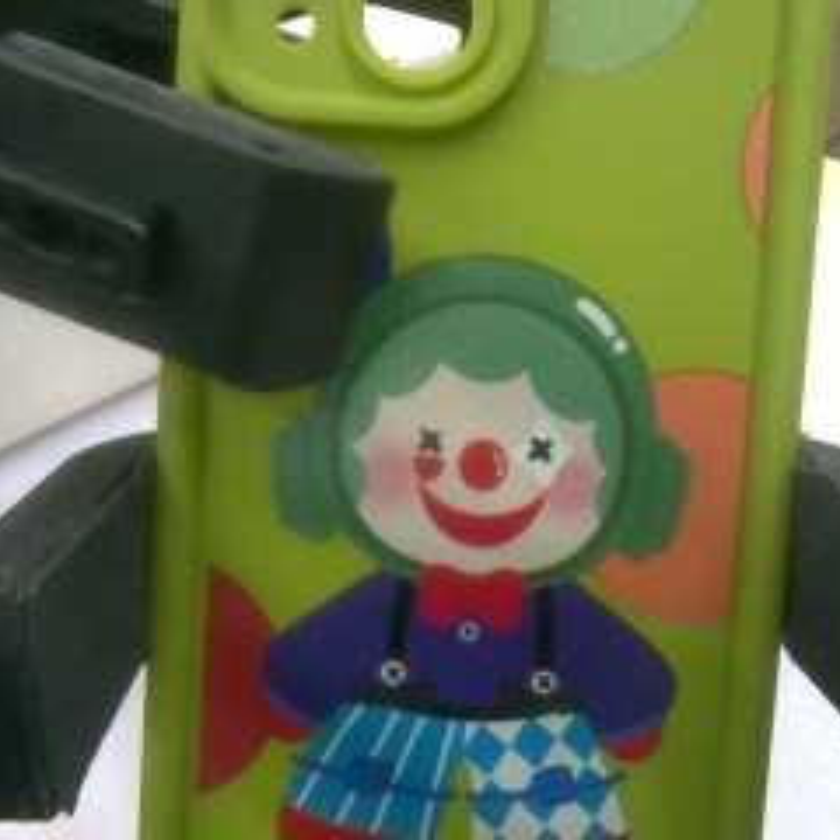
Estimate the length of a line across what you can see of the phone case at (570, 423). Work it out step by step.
Actual size ≈ 6.7 cm
Edge pixels: (161, 404), (797, 434)
Size in pixels = √((797 − 161)² + (434 − 404)²) = 637 px
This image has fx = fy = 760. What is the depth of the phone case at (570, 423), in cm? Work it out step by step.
Depth = focal length × actual size ÷ size in pixels = 760 × 6.7 ÷ 637 = 8.0 cm
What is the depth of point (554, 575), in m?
0.082
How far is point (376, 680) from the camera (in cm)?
8.3
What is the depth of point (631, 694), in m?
0.082
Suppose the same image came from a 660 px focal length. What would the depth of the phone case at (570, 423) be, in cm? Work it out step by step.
Depth = focal length × actual size ÷ size in pixels = 660 × 6.7 ÷ 637 = 6.9 cm
